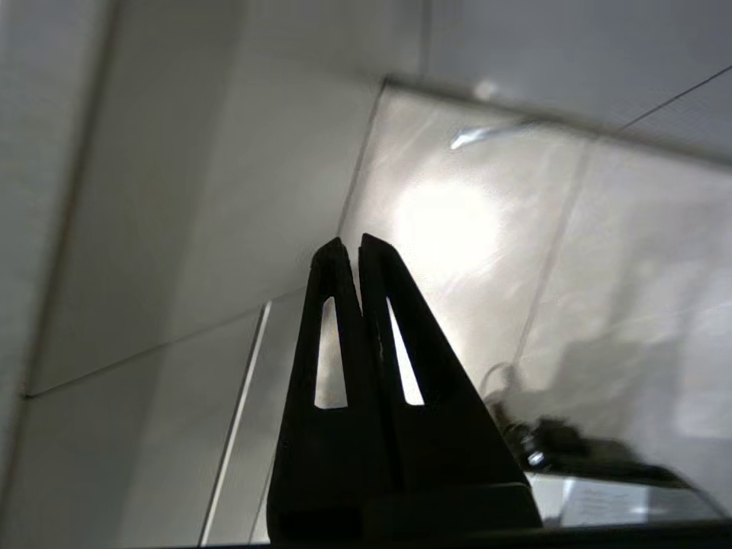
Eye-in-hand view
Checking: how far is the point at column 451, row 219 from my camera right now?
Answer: 90.6 centimeters
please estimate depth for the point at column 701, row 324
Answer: 88.3 centimeters
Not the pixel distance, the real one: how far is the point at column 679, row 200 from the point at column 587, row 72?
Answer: 37.7 centimeters
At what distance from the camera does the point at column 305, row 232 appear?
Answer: 60.7 centimeters
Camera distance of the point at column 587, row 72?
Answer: 61.5 centimeters
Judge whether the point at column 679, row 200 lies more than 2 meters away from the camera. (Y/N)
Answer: N
